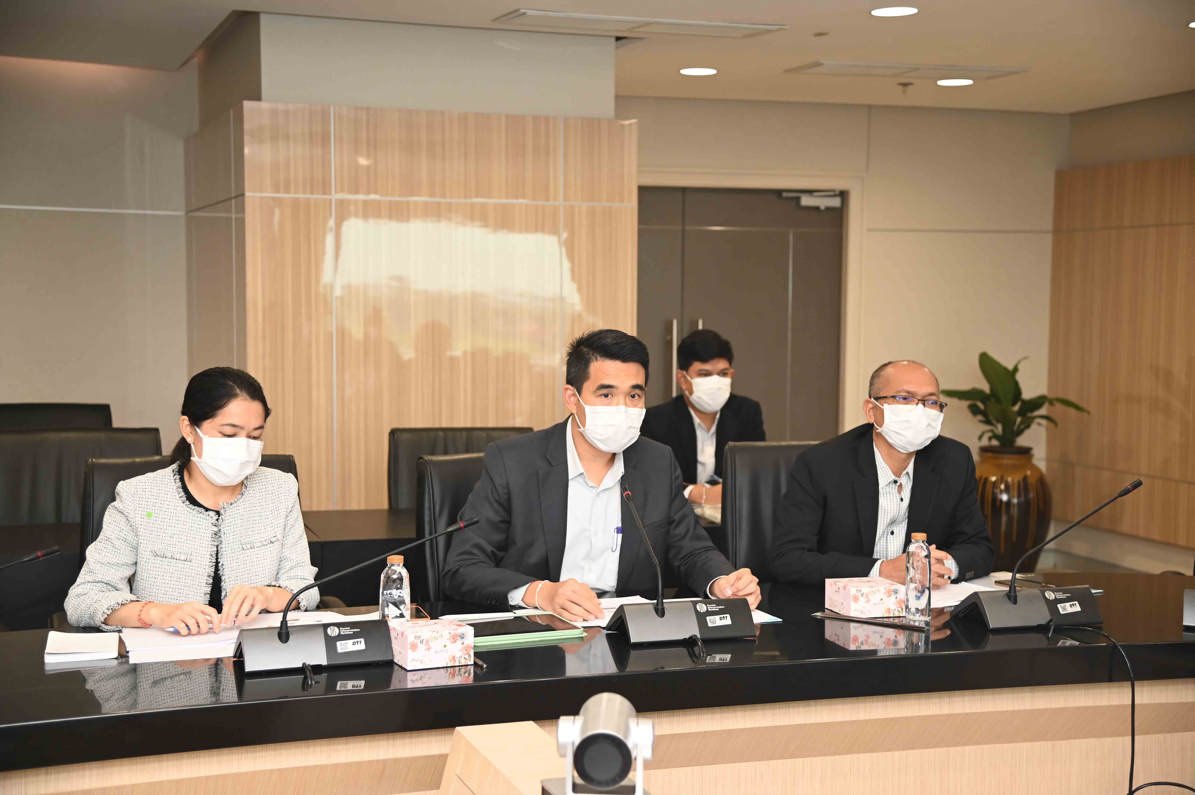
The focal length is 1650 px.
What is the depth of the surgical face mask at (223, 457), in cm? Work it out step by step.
Edges: (192, 451), (259, 464)
Actual span ≈ 14.6 cm
Apparent span = √((259 − 192)² + (464 − 451)²) = 68 px
Depth = focal length × actual span / apparent span = 1650 × 14.6 / 68 = 354.3 cm
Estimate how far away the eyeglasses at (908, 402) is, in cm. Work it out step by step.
Edges: (870, 398), (943, 410)
Actual span ≈ 17.6 cm
Apparent span = √((943 − 870)² + (410 − 398)²) = 74 px
Depth = focal length × actual span / apparent span = 1650 × 17.6 / 74 = 392.4 cm
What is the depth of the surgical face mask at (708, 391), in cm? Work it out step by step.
Edges: (690, 394), (730, 394)
Actual span ≈ 12.6 cm
Apparent span = 730 − 690 = 40 px
Depth = focal length × actual span / apparent span = 1650 × 12.6 / 40 = 519.8 cm
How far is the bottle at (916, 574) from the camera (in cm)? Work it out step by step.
Edges: (920, 532), (919, 624)
Actual span ≈ 18.9 cm
Apparent span = √((920 − 919)² + (624 − 532)²) = 92 px
Depth = focal length × actual span / apparent span = 1650 × 18.9 / 92 = 339.0 cm
